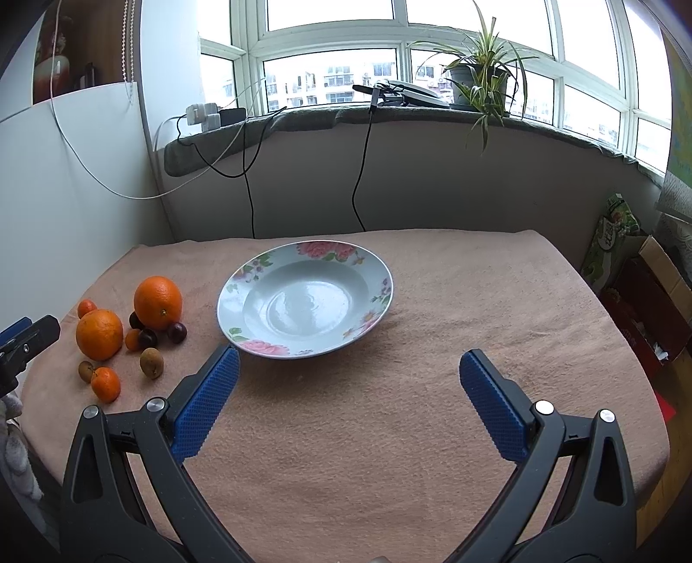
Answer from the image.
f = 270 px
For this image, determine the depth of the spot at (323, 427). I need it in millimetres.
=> 169
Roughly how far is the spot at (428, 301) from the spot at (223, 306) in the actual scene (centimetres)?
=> 21.3
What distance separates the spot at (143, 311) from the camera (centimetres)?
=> 23.3
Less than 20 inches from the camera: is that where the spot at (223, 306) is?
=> yep
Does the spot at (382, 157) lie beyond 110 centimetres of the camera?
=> nope
